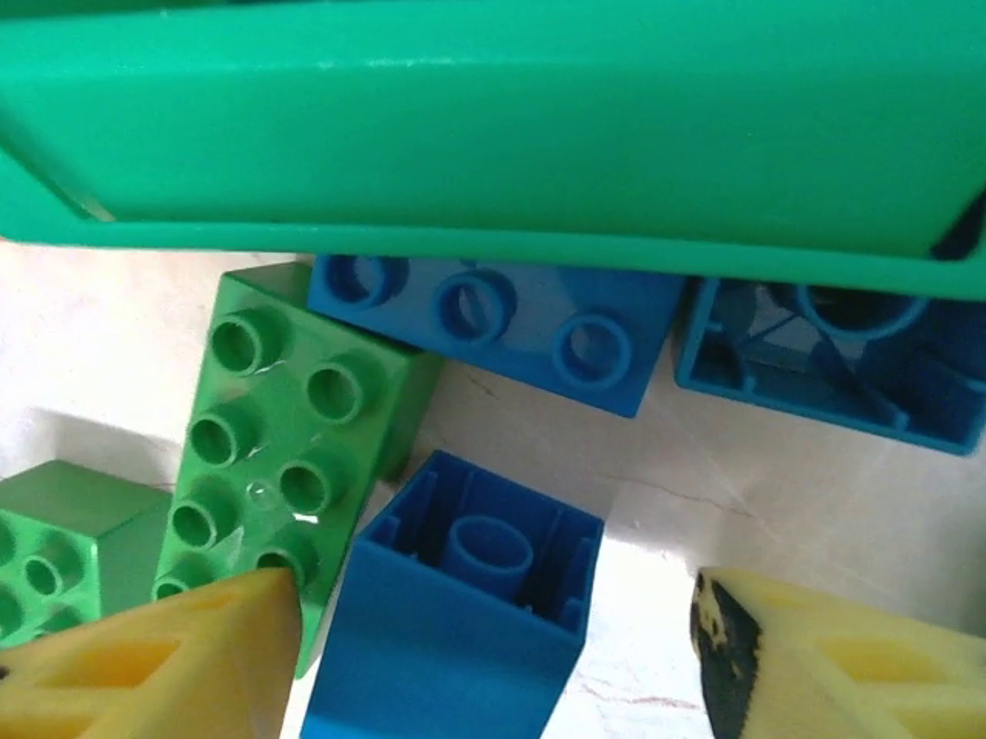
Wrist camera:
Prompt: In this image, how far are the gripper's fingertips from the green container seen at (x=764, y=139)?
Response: 73 millimetres

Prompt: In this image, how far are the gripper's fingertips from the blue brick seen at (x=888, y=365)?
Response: 64 millimetres

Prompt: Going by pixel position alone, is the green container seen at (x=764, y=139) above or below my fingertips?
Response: above

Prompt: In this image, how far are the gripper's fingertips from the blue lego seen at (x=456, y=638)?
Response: 17 millimetres

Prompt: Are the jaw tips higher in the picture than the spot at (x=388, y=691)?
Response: yes

